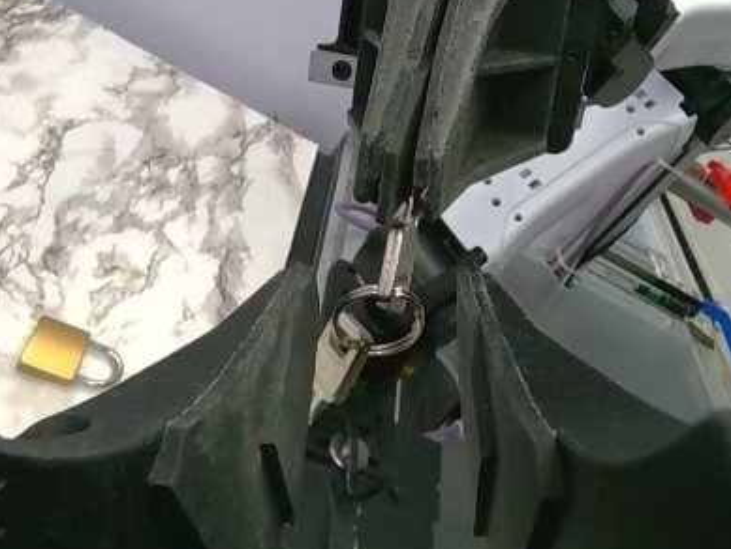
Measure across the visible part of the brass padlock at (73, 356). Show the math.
Actual size ≈ 3.3 cm
Edge pixels: (64, 383), (82, 331)
Size in pixels = √((82 − 64)² + (383 − 331)²) = 55 px
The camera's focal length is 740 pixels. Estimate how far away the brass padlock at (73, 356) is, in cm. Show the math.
Distance from the camera = focal length × actual size ÷ size in pixels = 740 × 3.3 ÷ 55 = 44.4 cm
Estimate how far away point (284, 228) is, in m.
0.655
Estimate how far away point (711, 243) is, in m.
3.251
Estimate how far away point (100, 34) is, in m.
0.702
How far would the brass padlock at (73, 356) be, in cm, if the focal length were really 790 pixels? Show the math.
Distance from the camera = focal length × actual size ÷ size in pixels = 790 × 3.3 ÷ 55 = 47.4 cm
